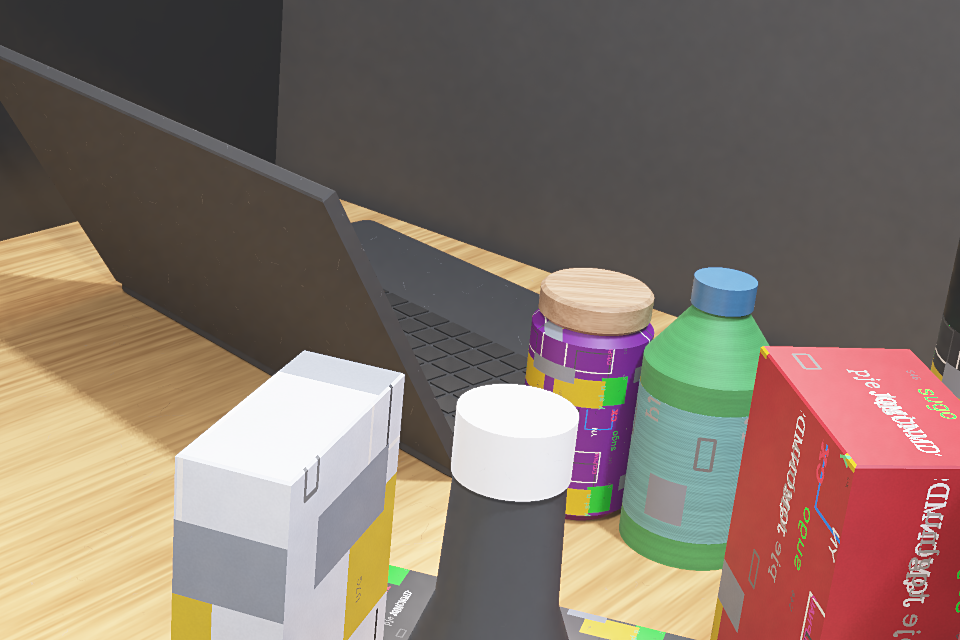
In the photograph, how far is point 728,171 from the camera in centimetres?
105.4

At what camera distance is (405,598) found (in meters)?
0.723

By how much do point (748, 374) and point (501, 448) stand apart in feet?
1.277

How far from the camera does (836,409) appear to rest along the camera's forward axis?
552 mm

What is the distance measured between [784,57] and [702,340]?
317 millimetres

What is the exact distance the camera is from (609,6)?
1.077 m

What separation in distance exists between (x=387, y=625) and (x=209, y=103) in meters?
0.623

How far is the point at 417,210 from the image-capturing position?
1.226 metres

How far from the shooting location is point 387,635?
695 millimetres

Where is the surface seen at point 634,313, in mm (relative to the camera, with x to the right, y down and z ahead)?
(74, -3, 781)

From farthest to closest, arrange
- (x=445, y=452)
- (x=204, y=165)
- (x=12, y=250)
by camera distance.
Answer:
(x=12, y=250) > (x=445, y=452) > (x=204, y=165)

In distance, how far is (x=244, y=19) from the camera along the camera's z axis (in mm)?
1228

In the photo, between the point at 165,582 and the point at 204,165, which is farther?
the point at 204,165

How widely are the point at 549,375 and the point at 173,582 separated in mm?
347

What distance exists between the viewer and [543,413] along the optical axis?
396 mm

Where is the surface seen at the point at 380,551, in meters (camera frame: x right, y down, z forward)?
(-0.033, 0.077, 0.537)

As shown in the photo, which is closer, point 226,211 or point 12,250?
point 226,211

